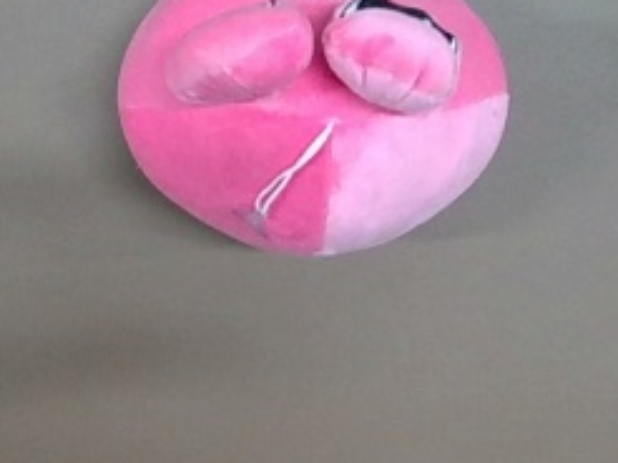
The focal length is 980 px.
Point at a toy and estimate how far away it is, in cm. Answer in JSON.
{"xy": [312, 94], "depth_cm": 39.9}
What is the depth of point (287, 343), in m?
0.59
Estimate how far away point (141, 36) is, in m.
0.47
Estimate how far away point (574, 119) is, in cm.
54.0
